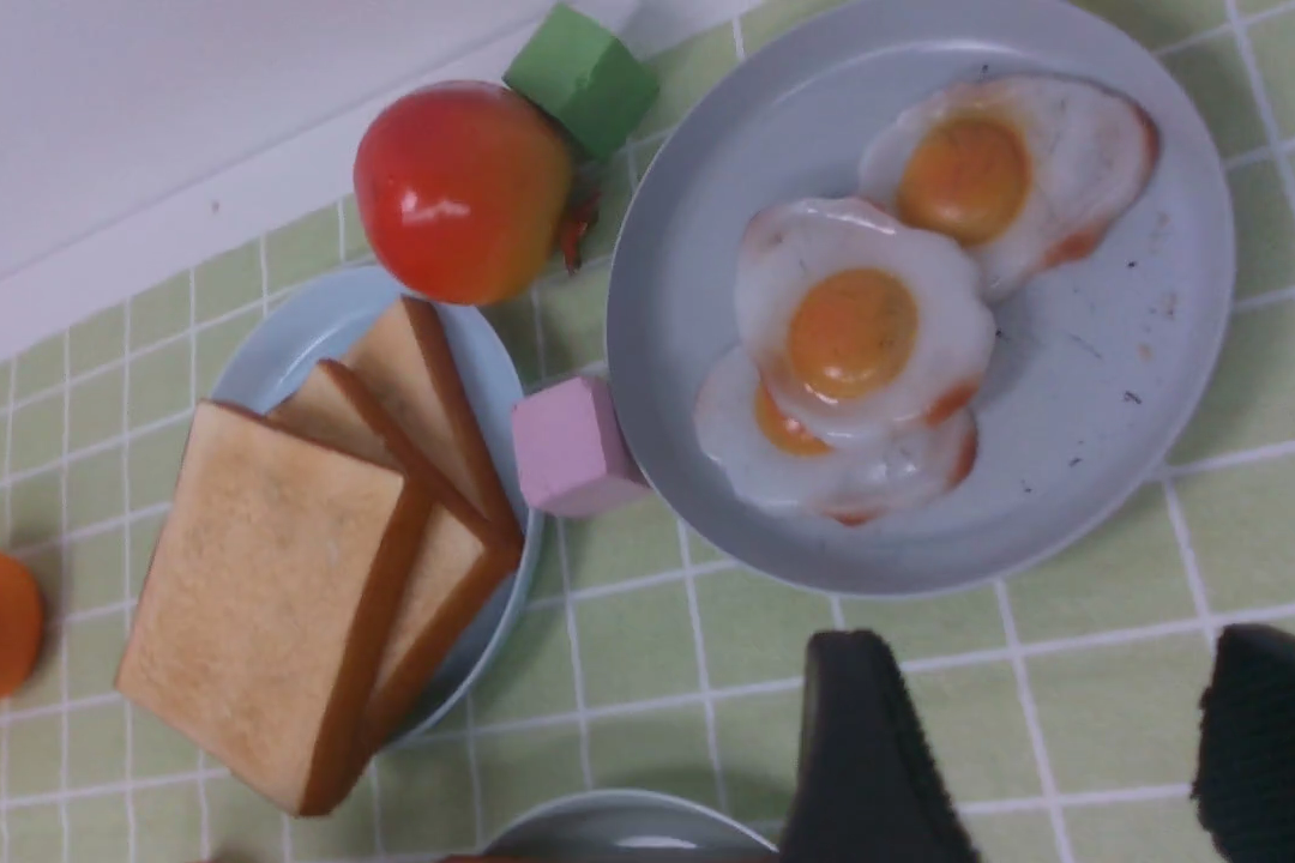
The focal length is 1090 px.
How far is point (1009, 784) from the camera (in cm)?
29.7
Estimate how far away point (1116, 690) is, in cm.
28.7
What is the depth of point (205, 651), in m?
0.398
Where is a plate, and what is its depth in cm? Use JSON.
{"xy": [1112, 325], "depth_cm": 30.1}
